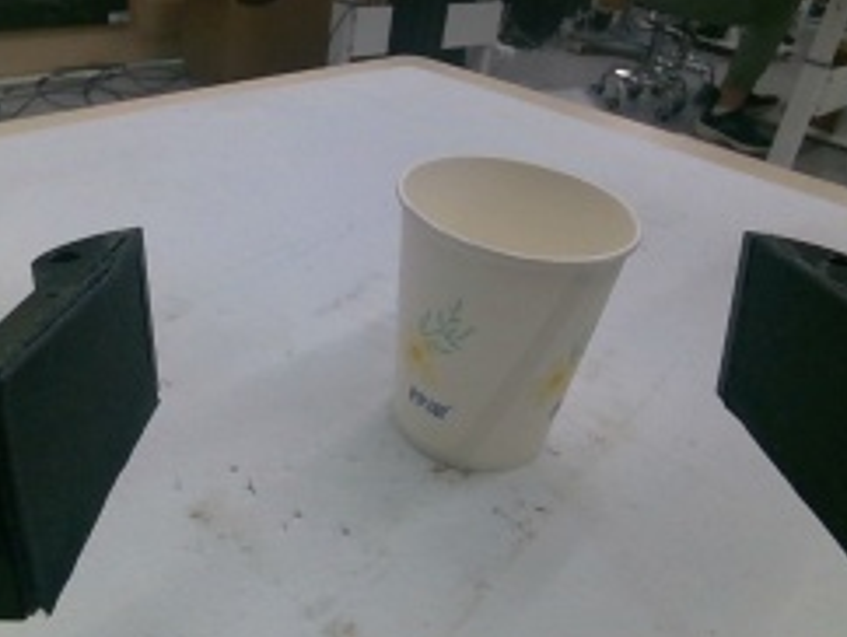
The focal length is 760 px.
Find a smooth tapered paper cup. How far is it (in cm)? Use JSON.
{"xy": [558, 218], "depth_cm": 24.0}
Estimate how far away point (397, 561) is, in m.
0.201
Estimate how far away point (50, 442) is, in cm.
7.4
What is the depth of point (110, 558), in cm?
19.0
